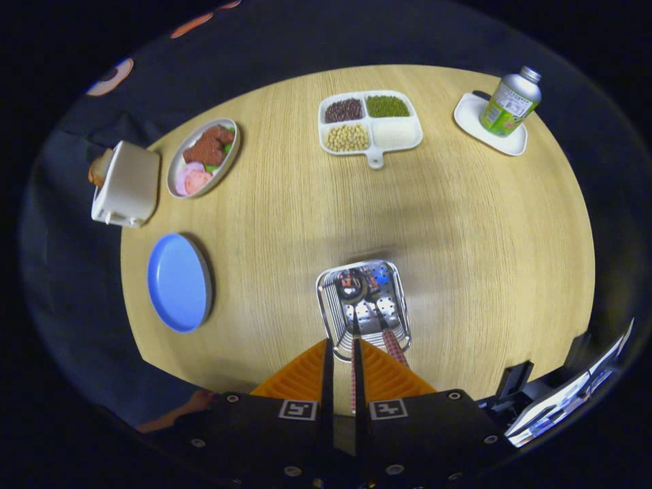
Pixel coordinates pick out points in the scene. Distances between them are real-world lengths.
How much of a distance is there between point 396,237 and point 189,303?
1.272 ft

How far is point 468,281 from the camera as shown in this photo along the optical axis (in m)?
0.248

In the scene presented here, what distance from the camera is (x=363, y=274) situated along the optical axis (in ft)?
0.870

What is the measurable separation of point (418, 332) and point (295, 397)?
0.240 m

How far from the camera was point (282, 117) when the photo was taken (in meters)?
0.351

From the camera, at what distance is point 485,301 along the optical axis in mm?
237

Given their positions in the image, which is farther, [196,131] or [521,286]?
[196,131]

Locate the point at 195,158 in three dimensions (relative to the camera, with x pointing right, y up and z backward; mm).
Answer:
(-271, 204, -370)

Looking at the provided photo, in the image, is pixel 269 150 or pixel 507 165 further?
pixel 269 150

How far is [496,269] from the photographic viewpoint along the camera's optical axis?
0.237 m

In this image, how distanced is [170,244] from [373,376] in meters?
0.441

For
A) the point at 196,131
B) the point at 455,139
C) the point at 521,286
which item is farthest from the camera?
the point at 196,131

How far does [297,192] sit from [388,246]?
0.524 feet

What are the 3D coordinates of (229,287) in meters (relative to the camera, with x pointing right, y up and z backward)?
(-0.164, -0.081, -0.343)

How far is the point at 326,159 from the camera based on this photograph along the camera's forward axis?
0.314 metres

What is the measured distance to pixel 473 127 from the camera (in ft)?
0.823

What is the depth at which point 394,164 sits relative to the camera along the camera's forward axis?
0.938ft

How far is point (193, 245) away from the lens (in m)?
0.335

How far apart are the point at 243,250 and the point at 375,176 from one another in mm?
237

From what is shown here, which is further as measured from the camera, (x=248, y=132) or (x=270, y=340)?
(x=248, y=132)

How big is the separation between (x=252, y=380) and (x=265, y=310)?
17.7 cm

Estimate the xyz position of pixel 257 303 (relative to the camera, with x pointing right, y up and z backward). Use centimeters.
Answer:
(-10.9, -10.5, -32.6)

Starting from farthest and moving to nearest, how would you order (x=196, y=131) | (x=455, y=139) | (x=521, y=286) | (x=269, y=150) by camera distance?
(x=196, y=131) > (x=269, y=150) > (x=455, y=139) > (x=521, y=286)
